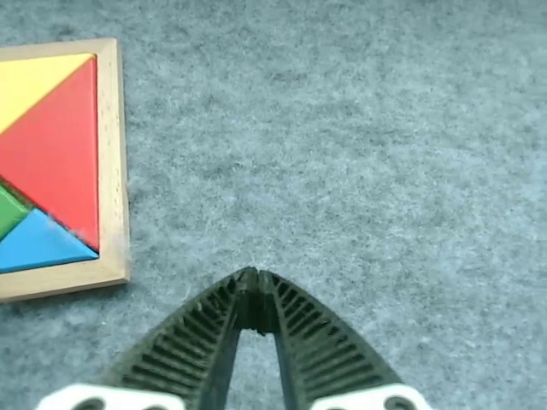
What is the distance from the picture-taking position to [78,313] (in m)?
0.15

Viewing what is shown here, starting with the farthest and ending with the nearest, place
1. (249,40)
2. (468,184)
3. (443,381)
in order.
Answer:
1. (249,40)
2. (468,184)
3. (443,381)

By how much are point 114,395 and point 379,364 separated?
54 millimetres

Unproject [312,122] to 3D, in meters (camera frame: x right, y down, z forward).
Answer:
(0.014, -0.041, 0.189)

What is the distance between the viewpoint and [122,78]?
0.19 meters

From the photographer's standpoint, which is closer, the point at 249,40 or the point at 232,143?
the point at 232,143

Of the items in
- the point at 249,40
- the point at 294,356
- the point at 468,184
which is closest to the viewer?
the point at 294,356

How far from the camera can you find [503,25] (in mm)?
224

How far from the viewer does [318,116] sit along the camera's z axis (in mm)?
190

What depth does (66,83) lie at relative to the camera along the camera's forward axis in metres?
0.18

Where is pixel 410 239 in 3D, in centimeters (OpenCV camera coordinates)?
(5.5, 1.5, 16.9)

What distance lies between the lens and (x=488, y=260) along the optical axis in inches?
6.58

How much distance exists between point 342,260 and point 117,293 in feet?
0.30

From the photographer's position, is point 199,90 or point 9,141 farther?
point 199,90

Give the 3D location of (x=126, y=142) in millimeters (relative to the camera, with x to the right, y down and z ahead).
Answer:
(-72, -29, 178)

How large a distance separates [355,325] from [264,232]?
0.173 ft

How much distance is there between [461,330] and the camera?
0.16 metres

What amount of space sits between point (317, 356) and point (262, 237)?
0.08m

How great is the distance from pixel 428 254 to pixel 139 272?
4.77 inches

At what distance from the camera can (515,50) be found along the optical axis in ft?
0.71

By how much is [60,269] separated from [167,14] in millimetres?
145

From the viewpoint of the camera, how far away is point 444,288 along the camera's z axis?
16.1 cm
